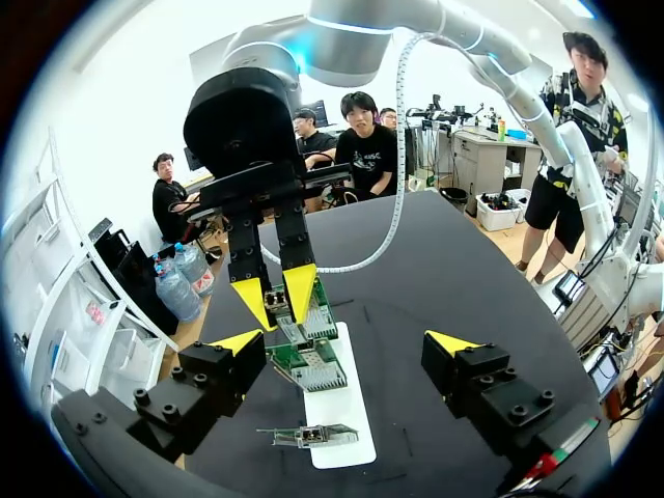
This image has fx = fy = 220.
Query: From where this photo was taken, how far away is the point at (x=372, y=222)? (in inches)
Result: 22.8 in
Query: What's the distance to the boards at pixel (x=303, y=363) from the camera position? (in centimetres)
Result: 19.3 cm
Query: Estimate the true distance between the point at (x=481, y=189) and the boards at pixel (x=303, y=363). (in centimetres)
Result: 204.1 cm
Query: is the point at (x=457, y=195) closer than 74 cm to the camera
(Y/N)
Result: N
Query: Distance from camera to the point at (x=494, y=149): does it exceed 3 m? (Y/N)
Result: N
